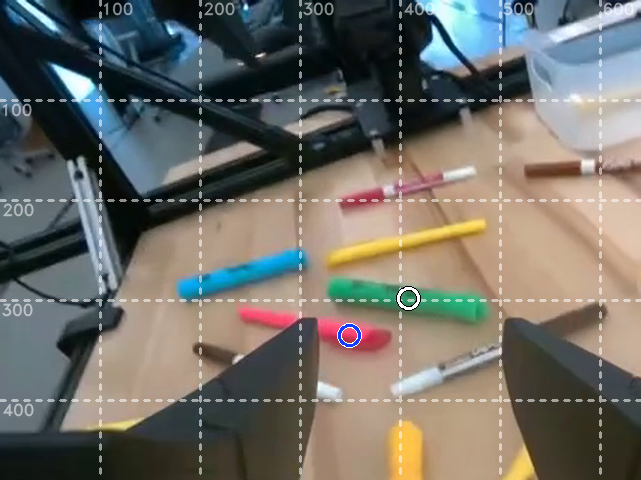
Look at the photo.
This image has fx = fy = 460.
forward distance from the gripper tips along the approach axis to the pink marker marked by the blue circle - 0.18m.
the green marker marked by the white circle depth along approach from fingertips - 0.19m.
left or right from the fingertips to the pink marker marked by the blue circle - Left.
